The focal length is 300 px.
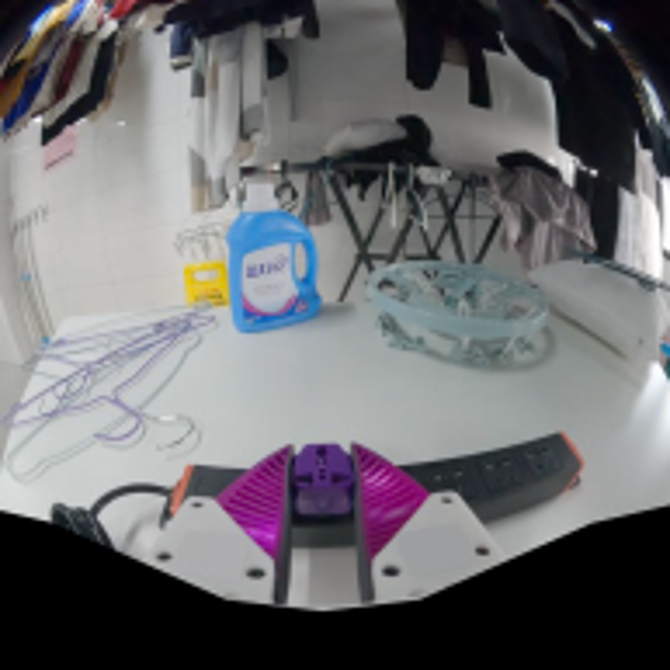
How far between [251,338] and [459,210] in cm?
144.5

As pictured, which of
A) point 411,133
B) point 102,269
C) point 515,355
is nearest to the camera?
point 515,355

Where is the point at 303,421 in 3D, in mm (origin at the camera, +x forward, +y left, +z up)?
(301, 31, -89)

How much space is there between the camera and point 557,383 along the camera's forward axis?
13.23 inches

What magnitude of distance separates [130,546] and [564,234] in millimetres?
1484

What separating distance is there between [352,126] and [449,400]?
116.2 cm

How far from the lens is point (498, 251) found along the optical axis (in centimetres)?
156.9

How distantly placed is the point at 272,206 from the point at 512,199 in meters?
0.93

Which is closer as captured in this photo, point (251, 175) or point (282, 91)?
point (251, 175)

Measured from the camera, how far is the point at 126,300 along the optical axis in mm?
1584

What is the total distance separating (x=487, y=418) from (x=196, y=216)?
162.0cm

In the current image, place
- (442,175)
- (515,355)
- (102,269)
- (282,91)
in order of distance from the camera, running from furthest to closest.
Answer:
(102,269) > (282,91) > (442,175) > (515,355)

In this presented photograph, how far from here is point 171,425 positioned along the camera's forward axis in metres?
0.28

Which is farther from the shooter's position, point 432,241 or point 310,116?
point 432,241

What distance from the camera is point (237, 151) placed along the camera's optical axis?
2.529 feet

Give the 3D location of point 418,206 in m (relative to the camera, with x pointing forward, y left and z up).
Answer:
(0.933, -0.284, 0.431)

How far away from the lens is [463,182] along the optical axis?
3.509 ft

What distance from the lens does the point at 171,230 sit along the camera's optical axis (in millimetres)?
1437

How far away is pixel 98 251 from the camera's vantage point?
1.41 m

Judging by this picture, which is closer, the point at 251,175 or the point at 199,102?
the point at 199,102

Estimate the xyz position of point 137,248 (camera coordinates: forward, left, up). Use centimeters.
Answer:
(144.9, 115.3, 51.2)

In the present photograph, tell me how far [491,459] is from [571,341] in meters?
0.41

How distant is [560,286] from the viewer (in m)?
0.48
